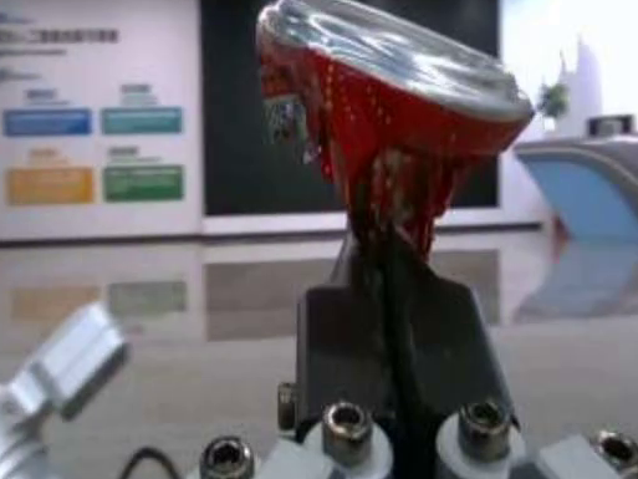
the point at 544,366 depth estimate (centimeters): 216
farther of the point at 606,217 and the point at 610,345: point at 606,217
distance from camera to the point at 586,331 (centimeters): 251
